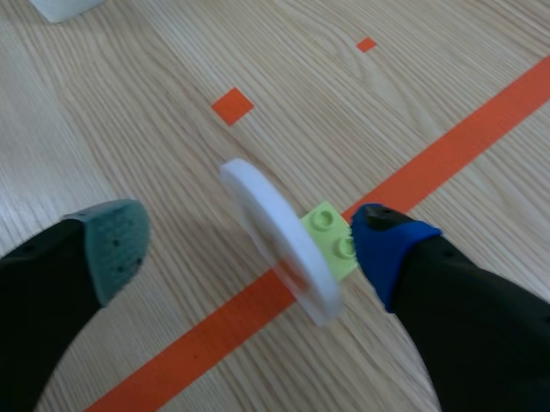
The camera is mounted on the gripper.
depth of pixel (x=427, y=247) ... 9 cm
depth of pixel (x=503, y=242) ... 16 cm
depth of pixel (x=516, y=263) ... 16 cm
